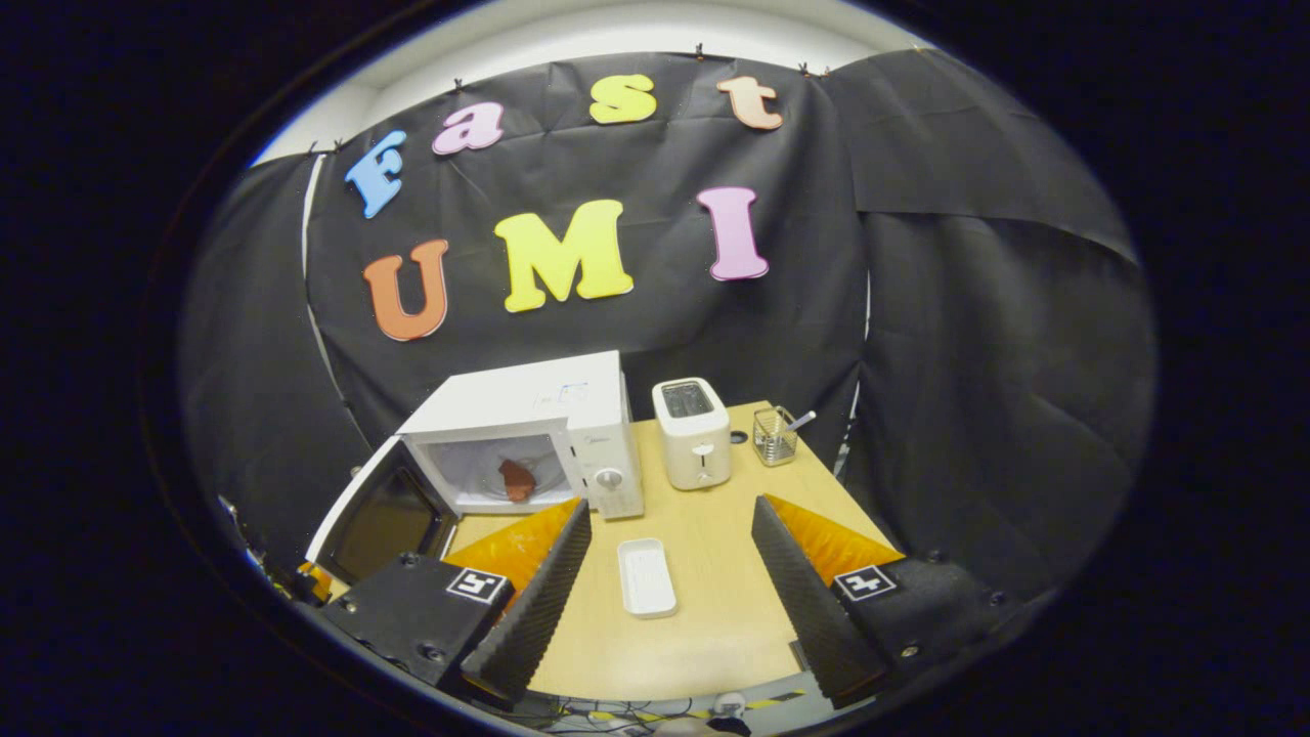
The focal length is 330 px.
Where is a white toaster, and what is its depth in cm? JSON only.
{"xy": [689, 407], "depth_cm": 62.7}
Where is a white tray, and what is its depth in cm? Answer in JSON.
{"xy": [643, 566], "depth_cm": 42.6}
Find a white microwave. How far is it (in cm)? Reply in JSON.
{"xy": [538, 416], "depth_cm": 46.5}
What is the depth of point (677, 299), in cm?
86.7
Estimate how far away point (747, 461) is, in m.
0.676
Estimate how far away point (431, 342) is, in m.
0.812
